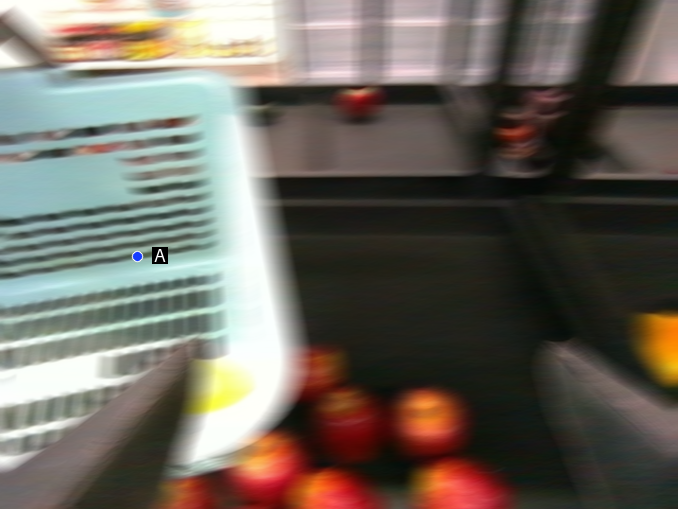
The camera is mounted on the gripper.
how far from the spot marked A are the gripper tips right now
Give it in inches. 15.5 inches
